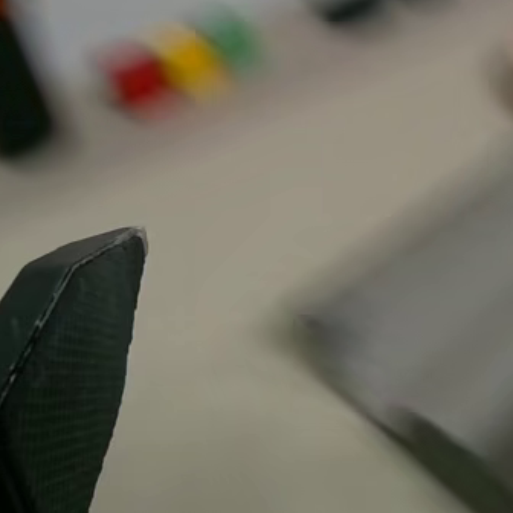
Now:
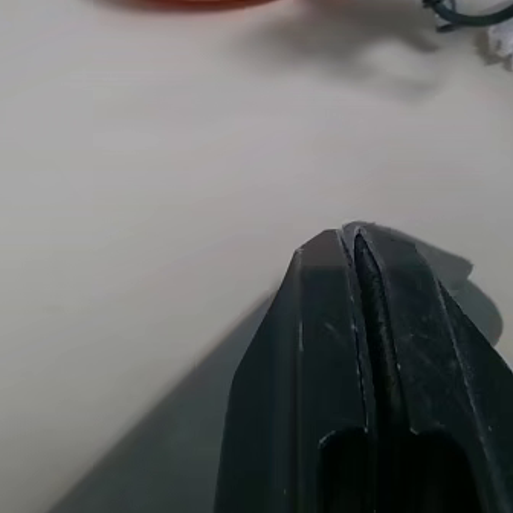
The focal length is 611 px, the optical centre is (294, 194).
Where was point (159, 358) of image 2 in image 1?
out of view
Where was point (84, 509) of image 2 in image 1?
out of view
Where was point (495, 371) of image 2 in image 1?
on the gripper
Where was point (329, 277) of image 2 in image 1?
on the gripper
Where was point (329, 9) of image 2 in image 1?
out of view
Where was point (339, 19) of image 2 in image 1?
out of view
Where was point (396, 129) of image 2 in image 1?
out of view
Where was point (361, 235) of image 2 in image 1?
on the gripper
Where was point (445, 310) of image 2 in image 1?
on the gripper
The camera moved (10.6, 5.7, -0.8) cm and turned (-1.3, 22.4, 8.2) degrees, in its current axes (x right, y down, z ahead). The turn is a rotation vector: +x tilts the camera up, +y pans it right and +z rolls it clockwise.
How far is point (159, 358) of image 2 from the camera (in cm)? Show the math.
Match in image 1: out of view, so can't triangulate
Depth ≈ 20.0 cm
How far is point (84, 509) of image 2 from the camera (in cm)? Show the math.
Match in image 1: out of view, so can't triangulate
Depth ≈ 16.2 cm
